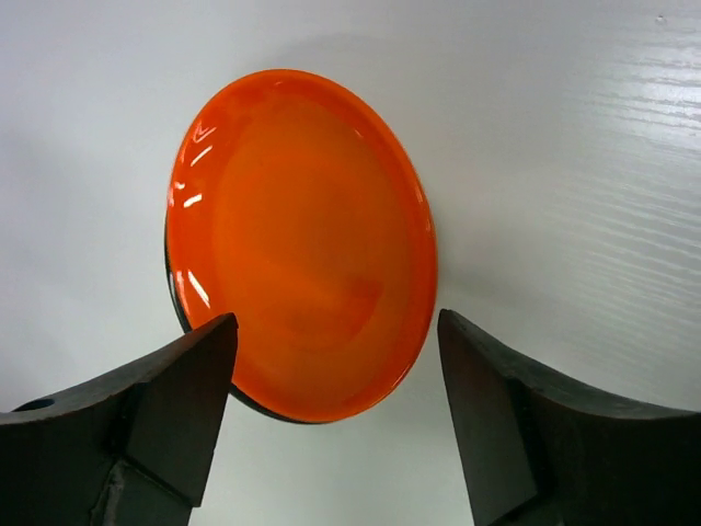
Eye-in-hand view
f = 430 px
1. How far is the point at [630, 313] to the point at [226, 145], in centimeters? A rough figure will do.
Around 19 centimeters, point to point.
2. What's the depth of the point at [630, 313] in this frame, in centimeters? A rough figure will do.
Its depth is about 16 centimeters.
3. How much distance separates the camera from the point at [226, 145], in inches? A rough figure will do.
The camera is 8 inches from the point at [226, 145].
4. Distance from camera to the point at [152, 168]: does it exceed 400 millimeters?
No
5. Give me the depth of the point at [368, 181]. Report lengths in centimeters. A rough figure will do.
I'd estimate 18 centimeters.
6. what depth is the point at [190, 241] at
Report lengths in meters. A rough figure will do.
The camera is 0.23 meters from the point at [190, 241].
